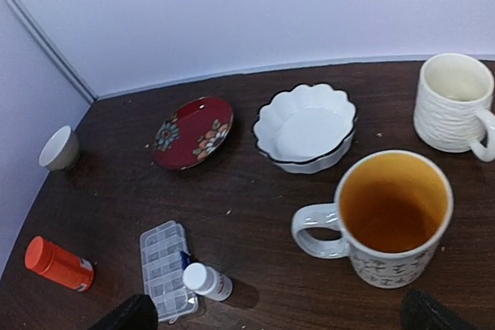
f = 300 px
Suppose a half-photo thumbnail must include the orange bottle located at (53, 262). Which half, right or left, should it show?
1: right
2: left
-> 2
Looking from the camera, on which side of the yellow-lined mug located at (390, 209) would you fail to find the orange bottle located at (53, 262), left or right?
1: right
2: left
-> 1
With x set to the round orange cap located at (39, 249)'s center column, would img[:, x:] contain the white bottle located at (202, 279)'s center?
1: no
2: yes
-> 2
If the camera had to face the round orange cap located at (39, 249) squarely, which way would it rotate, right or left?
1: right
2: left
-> 2
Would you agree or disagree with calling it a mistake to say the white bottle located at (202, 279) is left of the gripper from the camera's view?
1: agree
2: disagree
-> 2
